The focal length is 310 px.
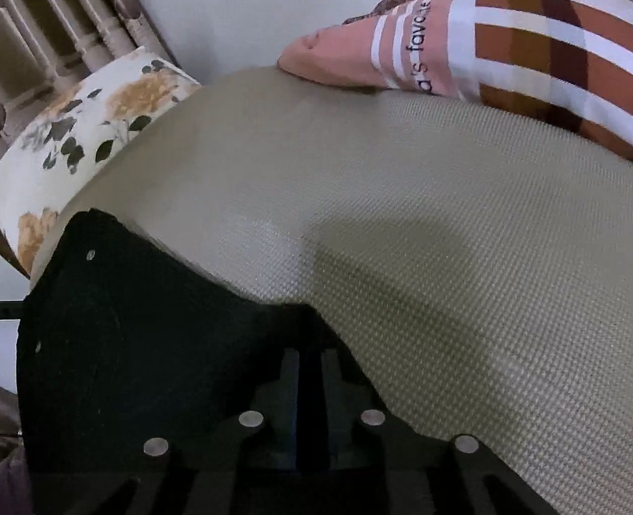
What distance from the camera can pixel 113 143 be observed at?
517mm

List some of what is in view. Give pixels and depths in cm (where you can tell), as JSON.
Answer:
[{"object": "wooden headboard", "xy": [6, 40]}, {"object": "pink striped pillow", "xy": [556, 34]}, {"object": "floral pillow", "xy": [91, 125], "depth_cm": 51.7}]

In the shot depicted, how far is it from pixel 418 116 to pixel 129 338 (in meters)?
0.271

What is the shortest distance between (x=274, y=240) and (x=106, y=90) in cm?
73.9

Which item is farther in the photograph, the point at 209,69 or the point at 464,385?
the point at 209,69

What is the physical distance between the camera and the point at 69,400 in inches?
5.73

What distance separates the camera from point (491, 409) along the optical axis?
98 millimetres

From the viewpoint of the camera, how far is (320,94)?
33.6 cm

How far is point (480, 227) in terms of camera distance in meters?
0.153

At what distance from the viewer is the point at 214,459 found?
0.202 feet

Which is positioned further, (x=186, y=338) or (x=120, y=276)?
(x=120, y=276)

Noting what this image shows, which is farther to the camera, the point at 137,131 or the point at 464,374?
the point at 137,131

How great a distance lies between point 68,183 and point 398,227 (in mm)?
669

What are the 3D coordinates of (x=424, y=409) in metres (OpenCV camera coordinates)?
(0.045, 0.061, 0.108)

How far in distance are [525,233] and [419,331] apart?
0.275 feet

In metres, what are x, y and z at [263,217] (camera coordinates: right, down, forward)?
(-0.037, -0.028, 0.216)

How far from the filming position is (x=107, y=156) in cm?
51.1

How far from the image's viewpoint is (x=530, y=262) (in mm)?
130
